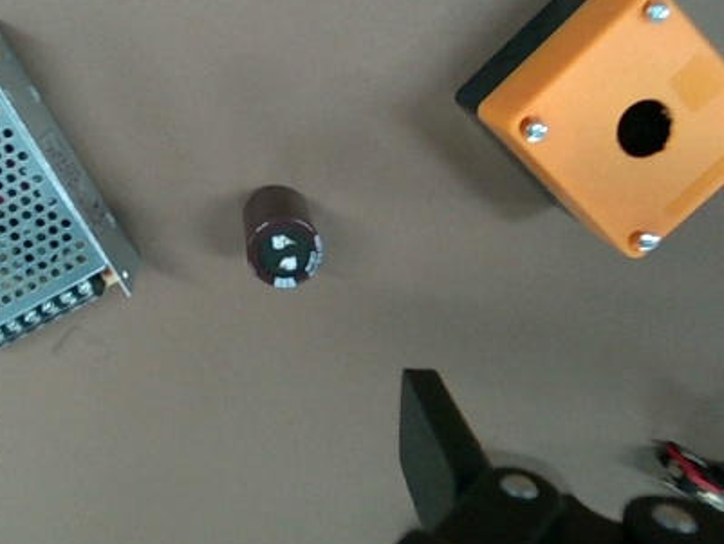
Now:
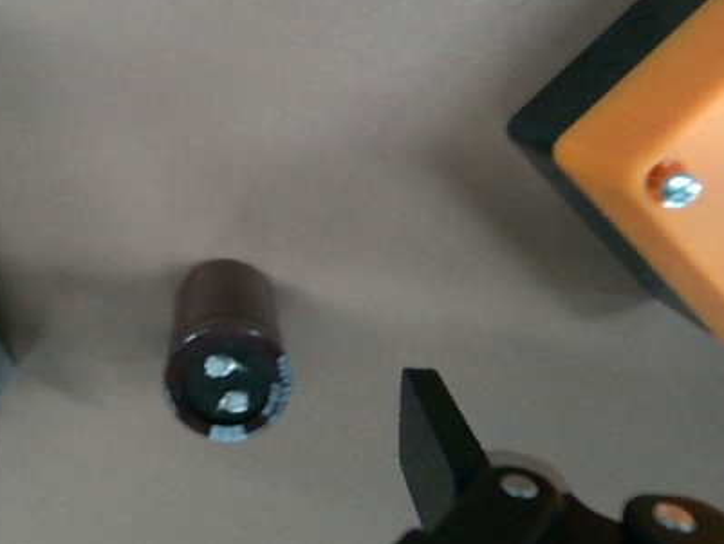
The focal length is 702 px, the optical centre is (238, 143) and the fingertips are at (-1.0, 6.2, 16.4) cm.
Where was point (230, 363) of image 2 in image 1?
[286, 240]
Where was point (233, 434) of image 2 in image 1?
[288, 283]
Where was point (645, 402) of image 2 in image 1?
[549, 272]
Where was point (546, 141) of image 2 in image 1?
[475, 105]
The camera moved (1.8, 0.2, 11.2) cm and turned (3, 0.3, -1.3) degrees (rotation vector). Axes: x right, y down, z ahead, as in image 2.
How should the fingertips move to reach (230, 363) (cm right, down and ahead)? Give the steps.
Match in image 1: (286, 240)
Lens distortion: small
Corrected for the turn = (286, 240) rotated by (-3, -0.3, 1.3) degrees = (280, 279)
Parallax in y = 279 - 363 = -84 px
Pixels from centre = 279 - 143 = 136 px
Depth = (focal length * move down - pixels from centre * move ahead) / parallax = (702 * 0.2 - 136 * 11.2) / (-84) = (140.4 - 1523.2) / (-84) = -1382.8 / (-84) = 16.5 cm
Right of the camera = (x - centre x) * depth / focal length = (230 - 238) * 16.5 / 702 = -0.2 cm
Down from the camera = (y - centre y) * depth / focal length = (363 - 143) * 16.5 / 702 = 5.2 cm
Offset = (right, down, depth) - fingertips = (-0.2, 5.2, 16.5) - (-1.0, 6.2, 16.4) = (0.8, -1.0, 0.1) cm
Between the fingers? maybe
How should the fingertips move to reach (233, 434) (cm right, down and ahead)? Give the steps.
Match in image 1: (288, 283)
Lens distortion: small
Corrected for the turn = (288, 283) rotated by (-3, -0.3, 1.3) degrees = (281, 323)
Parallax in y = 323 - 434 = -111 px
Pixels from centre = 323 - 143 = 180 px
Depth = (focal length * move down - pixels from centre * move ahead) / parallax = (702 * 0.2 - 180 * 11.2) / (-111) = (140.4 - 2016) / (-111) = -1875.6 / (-111) = 16.9 cm
Right of the camera = (x - centre x) * depth / focal length = (233 - 238) * 16.9 / 702 = -0.1 cm
Down from the camera = (y - centre y) * depth / focal length = (434 - 143) * 16.9 / 702 = 7.0 cm
Offset = (right, down, depth) - fingertips = (-0.1, 7.0, 16.9) - (-1.0, 6.2, 16.4) = (0.9, 0.8, 0.5) cm
Between the fingers? yes
